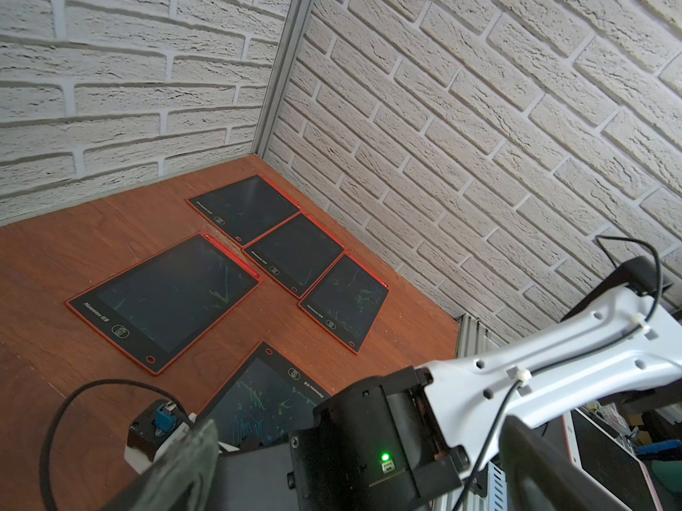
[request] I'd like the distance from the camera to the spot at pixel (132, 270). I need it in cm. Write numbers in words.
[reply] forty-five centimetres
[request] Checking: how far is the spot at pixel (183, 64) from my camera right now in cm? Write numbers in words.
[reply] fifty-one centimetres
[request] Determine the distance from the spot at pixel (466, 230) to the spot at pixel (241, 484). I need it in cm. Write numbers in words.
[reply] sixty-three centimetres
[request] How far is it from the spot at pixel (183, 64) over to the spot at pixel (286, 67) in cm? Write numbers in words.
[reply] twenty-four centimetres
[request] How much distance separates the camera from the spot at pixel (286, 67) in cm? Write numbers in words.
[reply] sixty-eight centimetres
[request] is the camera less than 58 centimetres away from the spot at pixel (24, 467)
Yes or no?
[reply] yes
